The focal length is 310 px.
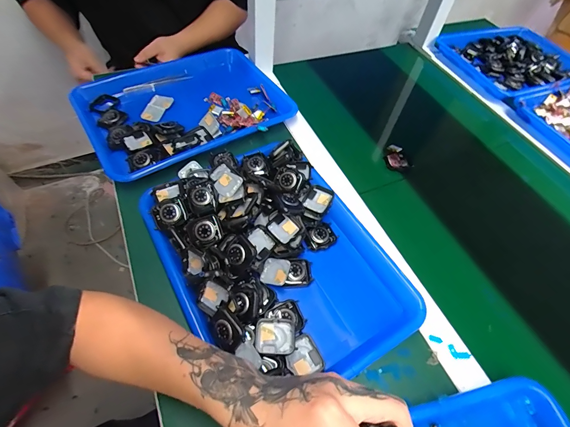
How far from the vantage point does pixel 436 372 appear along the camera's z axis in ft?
1.132

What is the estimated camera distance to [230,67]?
64.5 cm

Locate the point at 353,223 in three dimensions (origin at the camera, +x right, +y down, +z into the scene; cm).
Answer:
(9.6, 1.5, 43.0)

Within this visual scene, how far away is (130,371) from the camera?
281 mm

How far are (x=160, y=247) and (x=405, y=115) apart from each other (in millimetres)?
771

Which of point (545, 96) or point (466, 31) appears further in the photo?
point (466, 31)

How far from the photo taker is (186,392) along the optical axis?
260 mm

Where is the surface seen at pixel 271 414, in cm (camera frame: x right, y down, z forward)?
(-0.9, 14.2, 21.7)

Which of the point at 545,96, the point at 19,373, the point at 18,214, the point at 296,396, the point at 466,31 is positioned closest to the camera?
the point at 296,396

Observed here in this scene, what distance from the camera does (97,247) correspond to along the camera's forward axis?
118.8cm

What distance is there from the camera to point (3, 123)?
109.2cm

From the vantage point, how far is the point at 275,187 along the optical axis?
422 mm

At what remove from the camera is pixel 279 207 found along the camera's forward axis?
0.393m

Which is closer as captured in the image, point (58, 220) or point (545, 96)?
point (545, 96)

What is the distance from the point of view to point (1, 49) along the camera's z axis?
35.57 inches

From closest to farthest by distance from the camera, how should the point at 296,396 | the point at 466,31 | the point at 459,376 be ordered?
the point at 296,396, the point at 459,376, the point at 466,31

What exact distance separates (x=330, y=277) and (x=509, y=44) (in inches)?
30.11

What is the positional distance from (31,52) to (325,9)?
1.043 metres

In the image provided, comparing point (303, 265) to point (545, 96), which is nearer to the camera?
point (303, 265)

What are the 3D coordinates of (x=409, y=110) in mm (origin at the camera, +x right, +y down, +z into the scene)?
(349, -288, 861)

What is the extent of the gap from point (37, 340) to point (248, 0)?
579 mm

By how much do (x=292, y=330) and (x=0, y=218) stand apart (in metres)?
0.752

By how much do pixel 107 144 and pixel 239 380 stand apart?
1.396 feet
